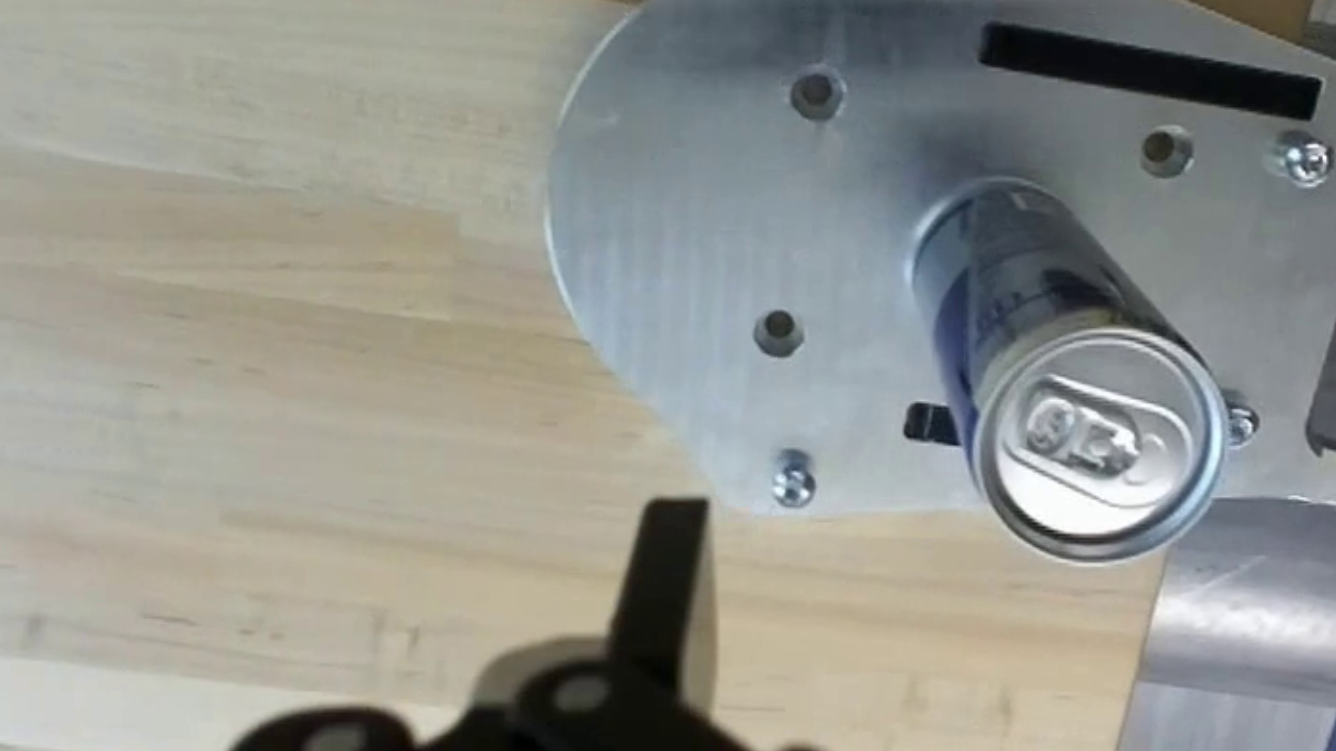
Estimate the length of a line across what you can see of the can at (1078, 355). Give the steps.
Actual size ~ 4.8 cm
Opposite edges: (967, 455), (1145, 297)
Apparent size = sqrt((1145 - 967)**2 + (455 - 297)**2) = 238 px
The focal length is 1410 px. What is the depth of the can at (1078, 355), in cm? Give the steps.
Depth = focal length * actual size / apparent size = 1410 * 4.8 / 238 = 28.4 cm
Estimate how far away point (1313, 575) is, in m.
1.289
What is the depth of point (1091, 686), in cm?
47.1
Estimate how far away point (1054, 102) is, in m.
0.393
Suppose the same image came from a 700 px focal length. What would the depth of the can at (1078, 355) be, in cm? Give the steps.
Depth = focal length * actual size / apparent size = 700 * 4.8 / 238 = 14.1 cm
